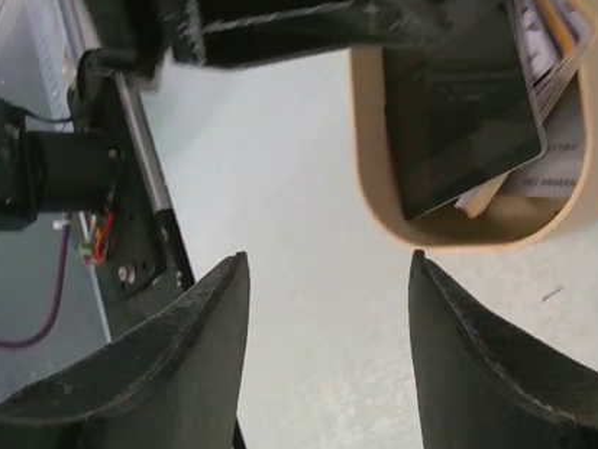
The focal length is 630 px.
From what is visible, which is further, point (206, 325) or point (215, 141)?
point (215, 141)

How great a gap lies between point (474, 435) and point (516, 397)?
1.6cm

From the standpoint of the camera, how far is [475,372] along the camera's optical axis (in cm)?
8.1

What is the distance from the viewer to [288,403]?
1.216 feet

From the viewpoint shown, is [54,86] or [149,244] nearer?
[149,244]

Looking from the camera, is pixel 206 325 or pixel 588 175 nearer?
pixel 206 325

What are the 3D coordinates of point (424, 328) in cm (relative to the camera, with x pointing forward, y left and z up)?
(12.2, -2.5, -2.0)

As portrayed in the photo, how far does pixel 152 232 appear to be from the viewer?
0.464 m

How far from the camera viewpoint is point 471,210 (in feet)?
0.773

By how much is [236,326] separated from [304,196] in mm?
227

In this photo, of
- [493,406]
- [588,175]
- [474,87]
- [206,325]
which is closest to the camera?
[493,406]

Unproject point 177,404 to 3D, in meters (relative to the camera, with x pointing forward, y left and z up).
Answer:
(0.080, 0.015, -0.023)

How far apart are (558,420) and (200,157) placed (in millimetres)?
386

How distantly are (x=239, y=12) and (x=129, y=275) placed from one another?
13.55 inches

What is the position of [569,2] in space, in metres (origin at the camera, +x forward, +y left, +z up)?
(0.184, -0.083, 0.068)

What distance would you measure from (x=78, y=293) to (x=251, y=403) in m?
0.247

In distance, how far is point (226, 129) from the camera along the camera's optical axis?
1.321 ft

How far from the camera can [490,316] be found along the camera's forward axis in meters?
0.101

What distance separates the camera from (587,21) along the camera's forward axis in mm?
183

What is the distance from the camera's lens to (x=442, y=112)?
0.763 feet

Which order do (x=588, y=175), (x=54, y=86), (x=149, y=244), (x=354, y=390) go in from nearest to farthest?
(x=588, y=175)
(x=354, y=390)
(x=149, y=244)
(x=54, y=86)

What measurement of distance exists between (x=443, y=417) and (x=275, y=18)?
0.120 meters

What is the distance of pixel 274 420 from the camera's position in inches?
14.99
